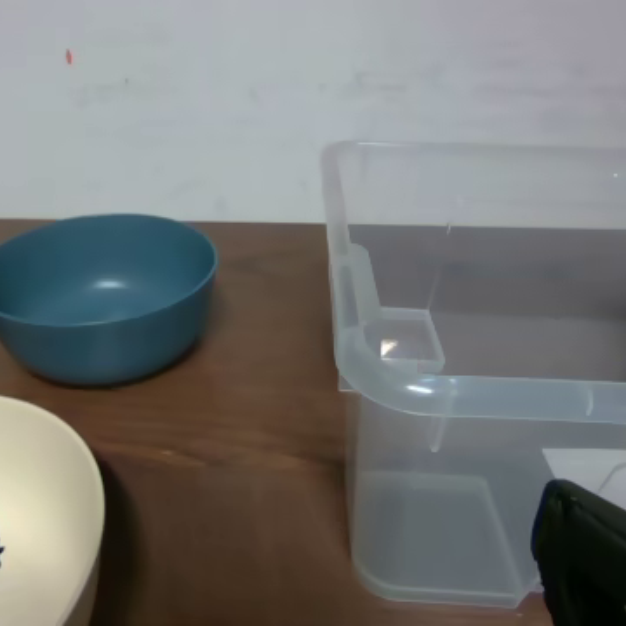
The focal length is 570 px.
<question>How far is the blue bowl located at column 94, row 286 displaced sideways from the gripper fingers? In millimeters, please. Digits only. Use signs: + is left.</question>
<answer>133</answer>
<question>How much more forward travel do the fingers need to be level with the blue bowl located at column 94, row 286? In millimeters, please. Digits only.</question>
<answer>364</answer>
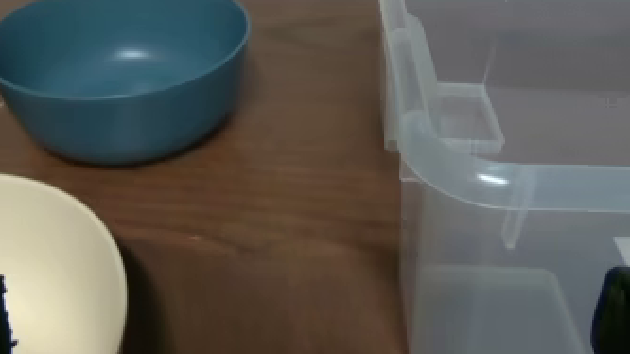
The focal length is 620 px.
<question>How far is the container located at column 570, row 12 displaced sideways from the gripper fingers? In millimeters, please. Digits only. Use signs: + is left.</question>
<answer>-187</answer>
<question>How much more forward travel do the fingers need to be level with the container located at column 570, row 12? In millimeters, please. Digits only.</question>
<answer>318</answer>
